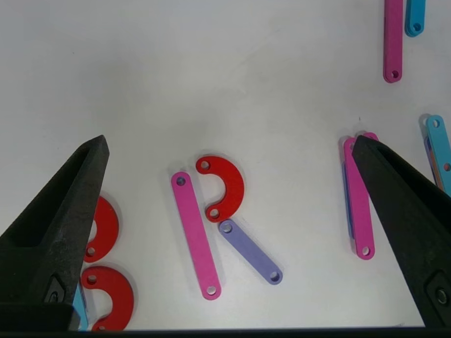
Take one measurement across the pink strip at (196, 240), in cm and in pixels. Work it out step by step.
Actual size ≈ 13.2 cm
Edges: (178, 172), (213, 299)
Size in the image = √((213 − 178)² + (299 − 172)²) = 132 px
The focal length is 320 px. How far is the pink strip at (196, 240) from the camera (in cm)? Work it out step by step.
Distance from the camera = focal length × actual size ÷ size in the image = 320 × 13.2 ÷ 132 = 32.0 cm
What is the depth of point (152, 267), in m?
0.32
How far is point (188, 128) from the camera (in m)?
0.33
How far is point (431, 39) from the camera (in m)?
0.37
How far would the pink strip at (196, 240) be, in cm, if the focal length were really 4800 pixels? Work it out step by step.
Distance from the camera = focal length × actual size ÷ size in the image = 4800 × 13.2 ÷ 132 = 480.0 cm
